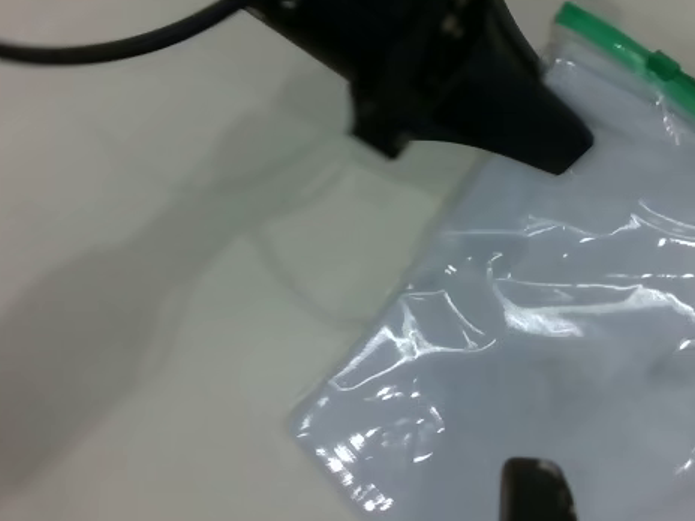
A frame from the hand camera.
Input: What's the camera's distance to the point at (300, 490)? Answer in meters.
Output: 0.411 meters
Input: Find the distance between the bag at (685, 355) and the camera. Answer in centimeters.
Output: 35.8 centimeters
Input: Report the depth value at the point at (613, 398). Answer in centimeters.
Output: 36.4 centimeters
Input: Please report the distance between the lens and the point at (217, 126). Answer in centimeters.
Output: 53.6 centimeters
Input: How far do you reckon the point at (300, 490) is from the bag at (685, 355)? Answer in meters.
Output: 0.176 meters
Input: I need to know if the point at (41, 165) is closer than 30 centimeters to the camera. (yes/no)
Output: No
